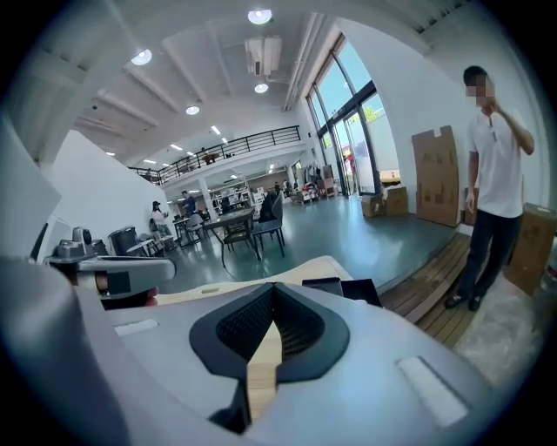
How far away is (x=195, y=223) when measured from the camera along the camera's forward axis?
3.061 m

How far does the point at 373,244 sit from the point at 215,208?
19.921ft

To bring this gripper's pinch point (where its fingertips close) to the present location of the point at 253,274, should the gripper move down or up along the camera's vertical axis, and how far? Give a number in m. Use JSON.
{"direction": "down", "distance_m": 0.567}

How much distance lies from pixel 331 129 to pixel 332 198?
7.396 feet

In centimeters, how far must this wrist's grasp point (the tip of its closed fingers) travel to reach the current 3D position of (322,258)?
63.3

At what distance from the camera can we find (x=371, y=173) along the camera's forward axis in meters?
2.818

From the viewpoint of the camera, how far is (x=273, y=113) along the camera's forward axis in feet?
16.260

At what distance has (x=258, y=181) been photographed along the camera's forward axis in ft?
22.354

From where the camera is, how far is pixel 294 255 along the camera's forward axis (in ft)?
5.289

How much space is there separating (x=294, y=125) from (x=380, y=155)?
430.9cm

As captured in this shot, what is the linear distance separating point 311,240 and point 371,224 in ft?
3.241

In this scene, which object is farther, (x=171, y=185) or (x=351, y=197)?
(x=171, y=185)

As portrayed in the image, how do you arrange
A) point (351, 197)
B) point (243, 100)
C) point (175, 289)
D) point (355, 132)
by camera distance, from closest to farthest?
point (175, 289) → point (355, 132) → point (351, 197) → point (243, 100)

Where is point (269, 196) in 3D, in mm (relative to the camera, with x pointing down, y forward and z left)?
(-380, 2073, 126)

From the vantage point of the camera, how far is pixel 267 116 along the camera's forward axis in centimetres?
498.3

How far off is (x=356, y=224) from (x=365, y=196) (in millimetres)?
608

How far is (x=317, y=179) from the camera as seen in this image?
460.2 cm

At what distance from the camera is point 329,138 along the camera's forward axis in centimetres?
389.2

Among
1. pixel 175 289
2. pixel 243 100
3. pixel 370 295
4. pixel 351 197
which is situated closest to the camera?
pixel 370 295

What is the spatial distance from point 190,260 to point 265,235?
1584 millimetres

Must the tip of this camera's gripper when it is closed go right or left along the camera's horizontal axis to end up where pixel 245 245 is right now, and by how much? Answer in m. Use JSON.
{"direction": "left", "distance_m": 0.561}

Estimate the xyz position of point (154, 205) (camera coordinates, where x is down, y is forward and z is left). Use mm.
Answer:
(-446, 3038, 3603)

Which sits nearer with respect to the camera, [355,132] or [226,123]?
[355,132]

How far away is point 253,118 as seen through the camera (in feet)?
16.312

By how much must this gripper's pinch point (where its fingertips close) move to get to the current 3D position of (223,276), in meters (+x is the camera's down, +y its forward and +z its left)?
(0.654, 1.412, 0.671)

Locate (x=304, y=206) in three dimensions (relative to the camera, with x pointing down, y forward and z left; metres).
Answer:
(-0.423, 4.083, -0.845)
